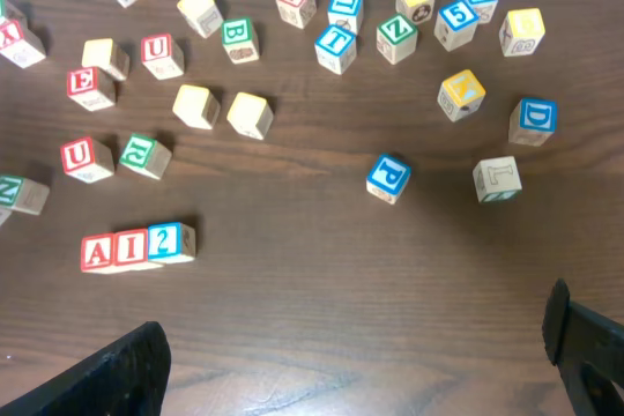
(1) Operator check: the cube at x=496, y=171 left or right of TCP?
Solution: right
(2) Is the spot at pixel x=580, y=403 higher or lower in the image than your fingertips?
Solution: lower
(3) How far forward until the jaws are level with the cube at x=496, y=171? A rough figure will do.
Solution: 23 cm
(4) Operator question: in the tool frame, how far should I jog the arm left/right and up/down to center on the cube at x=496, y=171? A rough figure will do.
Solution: right: 13 cm and down: 3 cm
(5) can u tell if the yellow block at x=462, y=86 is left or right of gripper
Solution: right
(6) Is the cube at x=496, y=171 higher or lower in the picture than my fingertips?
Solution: higher
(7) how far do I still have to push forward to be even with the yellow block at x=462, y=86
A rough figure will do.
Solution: 29 cm
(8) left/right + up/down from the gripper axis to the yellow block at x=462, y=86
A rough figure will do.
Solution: right: 10 cm and up: 3 cm
